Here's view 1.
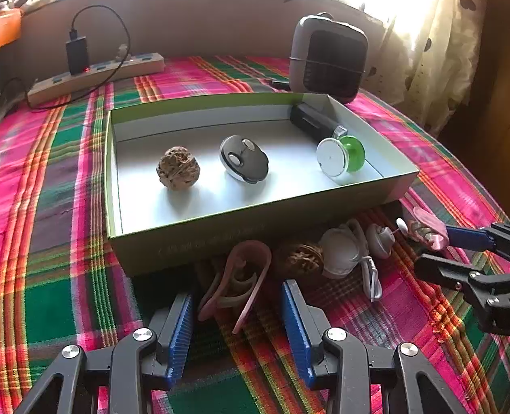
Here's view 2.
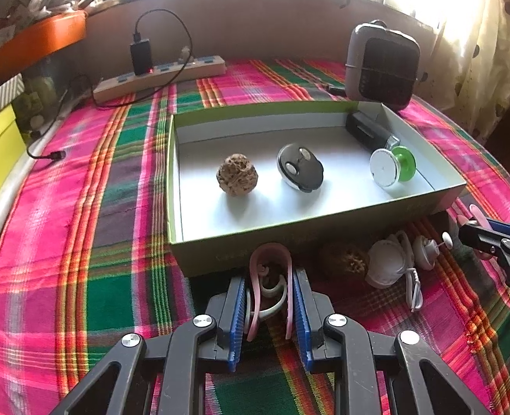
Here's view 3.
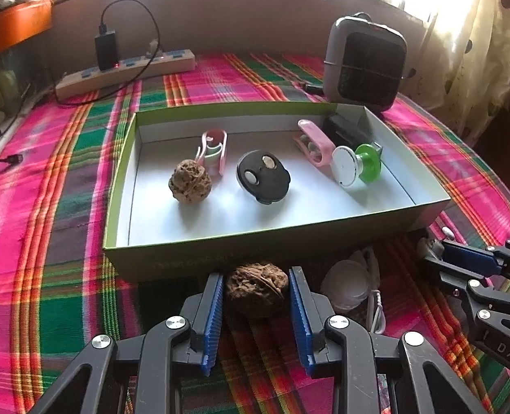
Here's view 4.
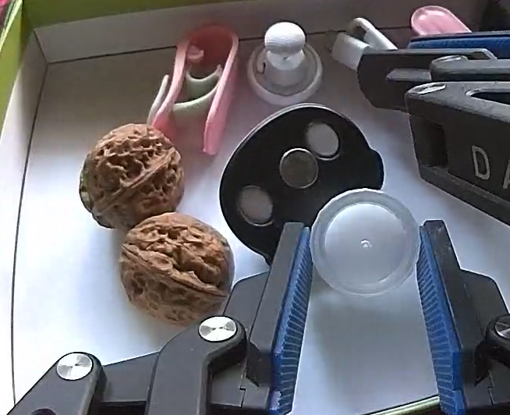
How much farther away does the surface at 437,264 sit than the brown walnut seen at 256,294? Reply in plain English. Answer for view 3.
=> Roughly 25 mm.
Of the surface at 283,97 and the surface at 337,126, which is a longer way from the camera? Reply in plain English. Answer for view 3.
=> The surface at 283,97 is farther.
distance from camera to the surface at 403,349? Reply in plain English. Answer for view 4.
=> Looks like 125 mm.
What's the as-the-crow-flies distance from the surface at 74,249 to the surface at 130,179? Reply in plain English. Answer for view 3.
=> Estimated: 65 mm.
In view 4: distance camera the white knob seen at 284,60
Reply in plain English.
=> Maybe 150 mm.
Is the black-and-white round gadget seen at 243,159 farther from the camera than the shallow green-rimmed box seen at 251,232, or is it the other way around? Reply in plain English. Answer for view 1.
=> Probably the black-and-white round gadget.
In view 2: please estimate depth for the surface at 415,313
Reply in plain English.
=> The camera is 116 mm from the surface at 415,313.
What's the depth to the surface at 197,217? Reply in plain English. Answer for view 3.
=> Looks like 165 mm.
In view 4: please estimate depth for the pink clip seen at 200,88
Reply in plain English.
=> Around 155 mm.
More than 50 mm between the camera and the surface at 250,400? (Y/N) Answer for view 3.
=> Y
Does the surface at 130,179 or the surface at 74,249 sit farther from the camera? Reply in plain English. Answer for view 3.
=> The surface at 130,179 is the farther one.
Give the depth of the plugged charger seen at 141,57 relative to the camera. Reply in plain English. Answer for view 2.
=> Estimated at 335 mm.
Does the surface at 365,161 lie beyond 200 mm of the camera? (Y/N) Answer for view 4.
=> N
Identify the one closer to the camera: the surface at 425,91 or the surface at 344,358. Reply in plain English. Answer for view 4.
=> The surface at 425,91, it seems.
